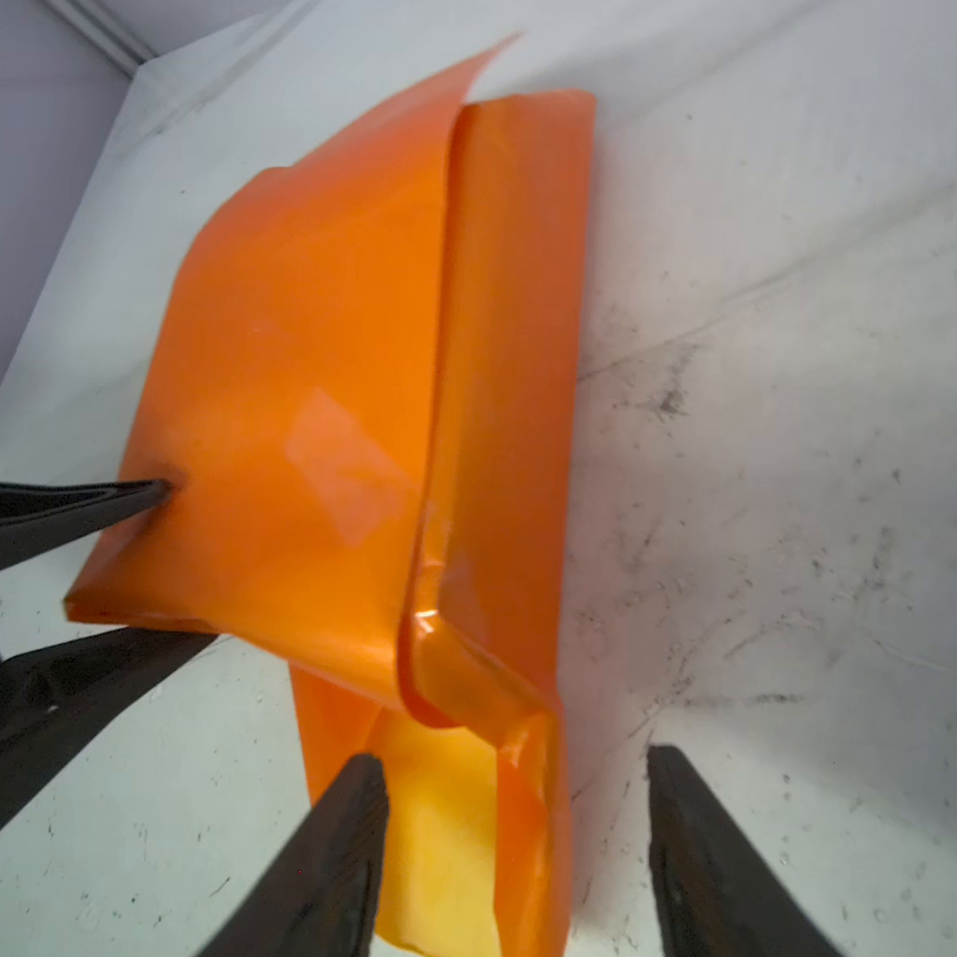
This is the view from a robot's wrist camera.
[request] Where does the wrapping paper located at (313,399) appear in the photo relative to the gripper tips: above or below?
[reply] Above.
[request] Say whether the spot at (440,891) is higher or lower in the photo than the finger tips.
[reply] Lower.
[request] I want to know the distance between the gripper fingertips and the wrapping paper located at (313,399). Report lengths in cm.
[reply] 9.9 cm.
